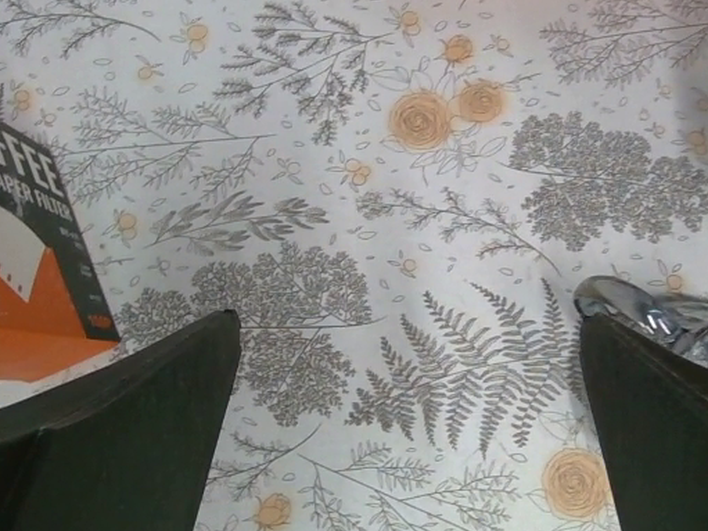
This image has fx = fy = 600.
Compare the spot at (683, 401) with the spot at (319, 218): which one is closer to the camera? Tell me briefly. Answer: Closer: the spot at (683, 401)
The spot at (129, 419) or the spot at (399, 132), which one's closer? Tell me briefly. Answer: Closer: the spot at (129, 419)
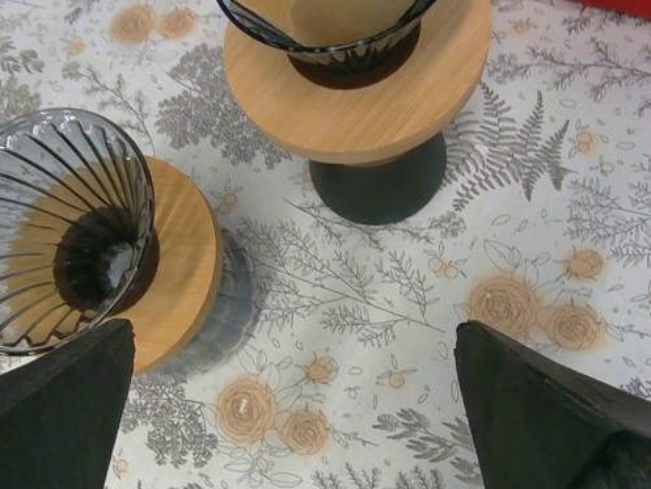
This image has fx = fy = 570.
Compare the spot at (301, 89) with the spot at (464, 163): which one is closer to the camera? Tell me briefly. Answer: Closer: the spot at (301, 89)
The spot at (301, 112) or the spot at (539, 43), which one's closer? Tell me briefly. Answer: Closer: the spot at (301, 112)
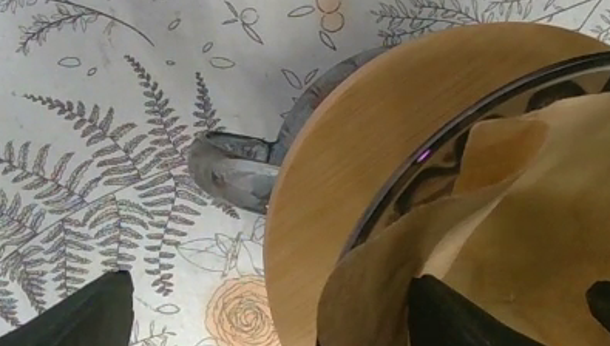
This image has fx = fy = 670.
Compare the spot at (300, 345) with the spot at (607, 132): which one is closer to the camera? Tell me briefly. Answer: Closer: the spot at (607, 132)
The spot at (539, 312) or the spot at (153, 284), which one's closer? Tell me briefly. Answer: Closer: the spot at (539, 312)
